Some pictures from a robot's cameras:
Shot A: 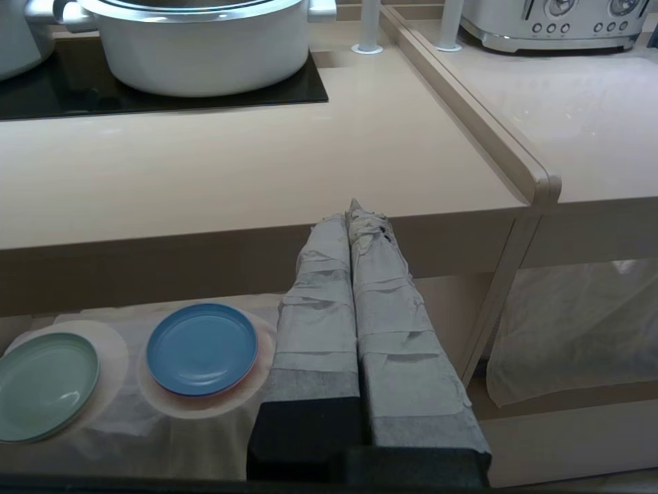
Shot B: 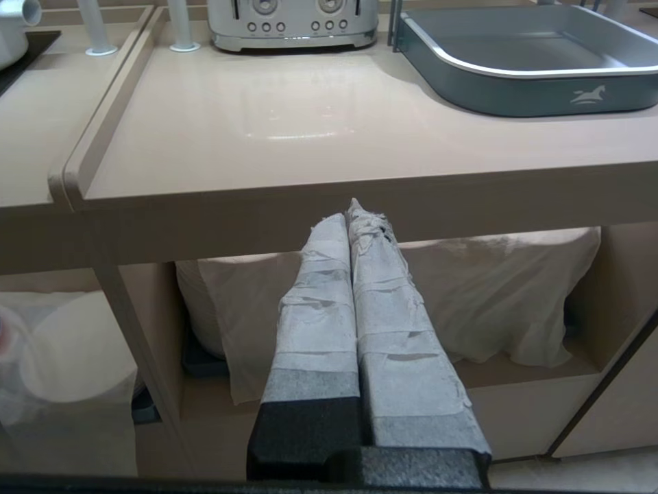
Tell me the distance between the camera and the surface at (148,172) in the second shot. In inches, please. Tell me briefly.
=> Roughly 18.5 in.
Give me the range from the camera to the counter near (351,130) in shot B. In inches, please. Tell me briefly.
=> About 21.7 in from the camera.
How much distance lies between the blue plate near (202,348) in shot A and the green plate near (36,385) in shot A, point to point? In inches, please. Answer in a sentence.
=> They're about 10.8 in apart.
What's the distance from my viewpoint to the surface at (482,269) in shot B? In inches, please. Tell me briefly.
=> Depth: 29.4 in.
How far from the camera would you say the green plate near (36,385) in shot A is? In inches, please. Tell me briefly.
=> Looks like 27.7 in.
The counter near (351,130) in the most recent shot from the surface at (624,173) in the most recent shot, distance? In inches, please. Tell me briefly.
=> Best guess: 12.6 in.
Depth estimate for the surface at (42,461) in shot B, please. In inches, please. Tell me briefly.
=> 29.0 in or so.
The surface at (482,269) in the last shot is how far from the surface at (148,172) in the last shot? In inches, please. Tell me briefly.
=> About 21.5 in, straight-line.
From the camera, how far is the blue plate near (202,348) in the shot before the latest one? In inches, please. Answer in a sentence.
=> It's 30.2 in away.
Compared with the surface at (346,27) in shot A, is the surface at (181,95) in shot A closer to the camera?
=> Yes
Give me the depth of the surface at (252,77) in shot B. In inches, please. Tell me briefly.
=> Around 26.7 in.
